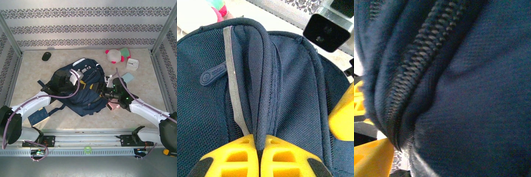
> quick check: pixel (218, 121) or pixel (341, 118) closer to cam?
pixel (341, 118)
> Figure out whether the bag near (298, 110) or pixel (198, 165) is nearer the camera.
pixel (198, 165)
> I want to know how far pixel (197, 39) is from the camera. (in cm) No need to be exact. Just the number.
15
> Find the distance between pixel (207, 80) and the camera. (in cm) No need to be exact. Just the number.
13
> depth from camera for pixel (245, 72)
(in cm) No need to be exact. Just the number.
12
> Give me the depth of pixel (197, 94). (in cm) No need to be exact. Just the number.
13
